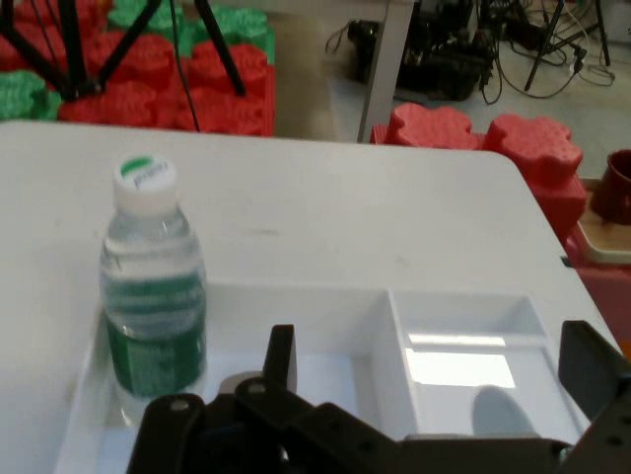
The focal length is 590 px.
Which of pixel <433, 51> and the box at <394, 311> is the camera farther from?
Pixel <433, 51>, it's more distant.
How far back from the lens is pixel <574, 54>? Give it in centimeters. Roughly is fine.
Estimated at 233 centimeters.
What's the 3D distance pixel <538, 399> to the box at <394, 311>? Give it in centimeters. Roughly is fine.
About 11 centimeters apart.
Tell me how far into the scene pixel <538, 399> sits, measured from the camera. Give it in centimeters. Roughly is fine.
It's roughly 39 centimeters from the lens.
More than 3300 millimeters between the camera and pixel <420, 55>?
No
